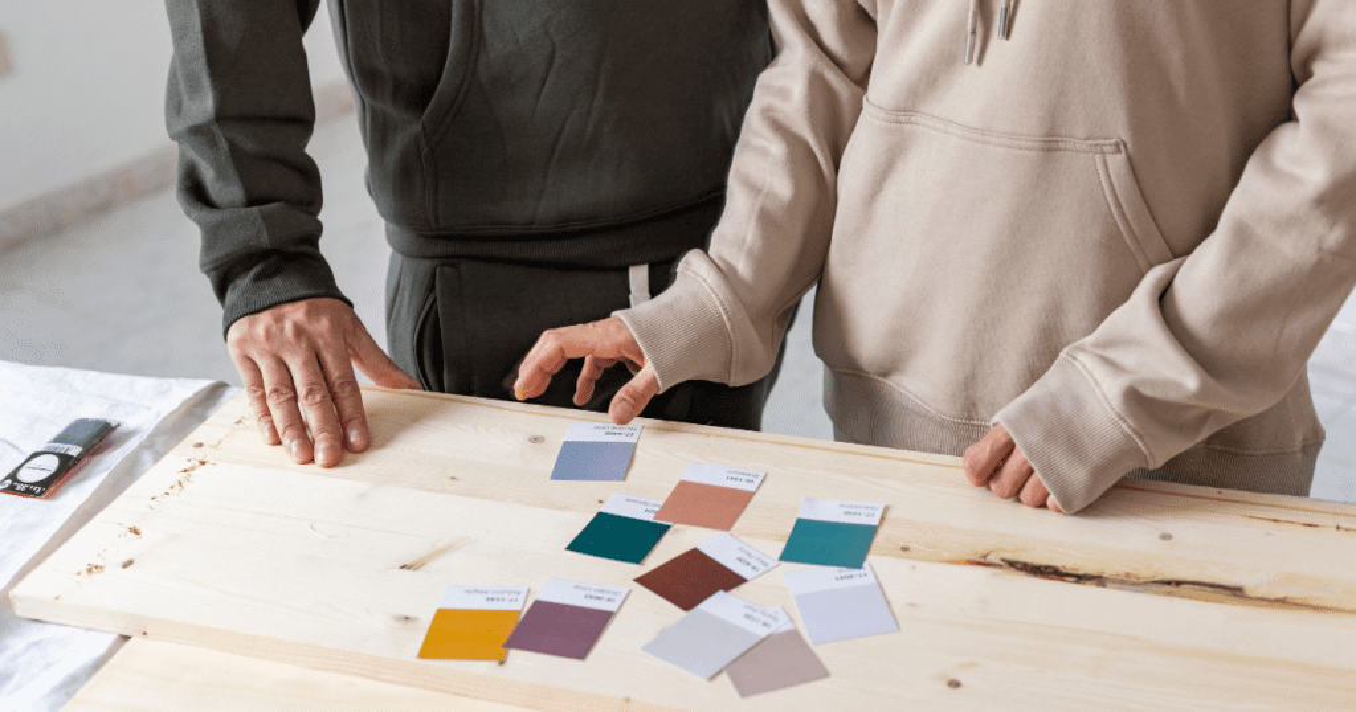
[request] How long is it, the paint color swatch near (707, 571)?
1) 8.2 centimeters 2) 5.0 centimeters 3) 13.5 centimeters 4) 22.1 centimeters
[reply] 1
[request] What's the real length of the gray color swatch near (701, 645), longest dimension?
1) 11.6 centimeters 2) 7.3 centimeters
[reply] 2
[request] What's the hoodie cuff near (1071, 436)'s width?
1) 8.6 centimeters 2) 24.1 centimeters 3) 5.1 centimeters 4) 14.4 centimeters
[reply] 1
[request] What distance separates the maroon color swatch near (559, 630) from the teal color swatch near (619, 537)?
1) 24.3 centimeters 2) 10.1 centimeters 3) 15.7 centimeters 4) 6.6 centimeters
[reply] 2
